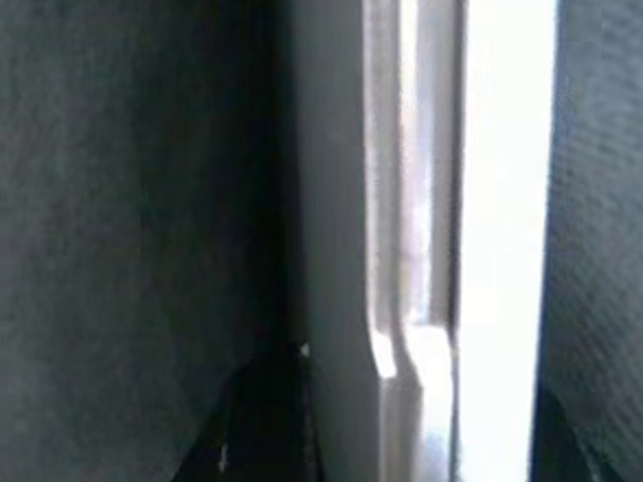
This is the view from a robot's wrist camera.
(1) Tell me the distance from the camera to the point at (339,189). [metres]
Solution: 0.062 metres
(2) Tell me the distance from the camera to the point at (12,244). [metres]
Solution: 0.073 metres
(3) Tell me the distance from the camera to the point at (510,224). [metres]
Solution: 0.055 metres
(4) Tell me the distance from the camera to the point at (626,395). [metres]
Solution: 0.079 metres
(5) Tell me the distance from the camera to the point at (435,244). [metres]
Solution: 0.055 metres
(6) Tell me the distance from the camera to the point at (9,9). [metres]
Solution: 0.065 metres
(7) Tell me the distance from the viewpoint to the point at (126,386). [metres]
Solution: 0.087 metres
